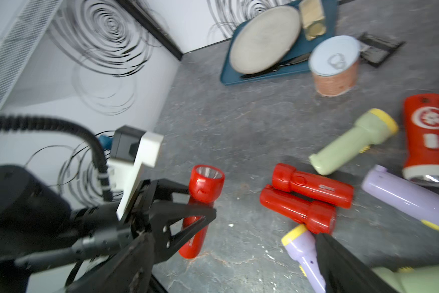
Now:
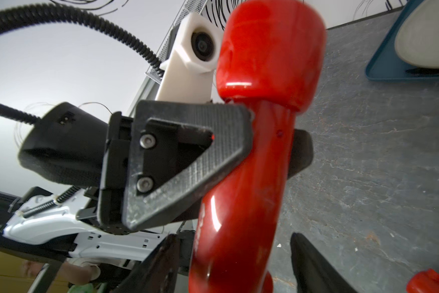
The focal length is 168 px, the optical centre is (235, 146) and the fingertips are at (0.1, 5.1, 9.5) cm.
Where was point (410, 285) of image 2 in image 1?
[261, 199]
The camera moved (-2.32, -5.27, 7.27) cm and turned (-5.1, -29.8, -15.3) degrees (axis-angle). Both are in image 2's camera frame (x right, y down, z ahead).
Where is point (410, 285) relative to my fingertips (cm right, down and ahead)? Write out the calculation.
Match in image 1: (261, 199)
Lens distortion: small
Without the rotation = (261, 199) rotated by (5.1, 29.8, 15.3) degrees = (347, 212)
Disparity in y = 212 - 285 = -73 px
Pixels from centre = 212 - 146 = 66 px
Depth = (focal length * move down - pixels from centre * move ahead) / disparity = (168 * (-5.27) - 66 * 7.27) / (-73) = (-885.36 - 479.82) / (-73) = -1365.18 / (-73) = 18.7 cm
Right of the camera ≈ 19.5 cm
Down from the camera ≈ 14.4 cm
From the fingertips = (right, down, depth) - fingertips = (19.5, 14.4, 18.7) - (0.1, 5.1, 9.5) = (19.4, 9.3, 9.2) cm
If I closed now, would that point be between the fingertips? no
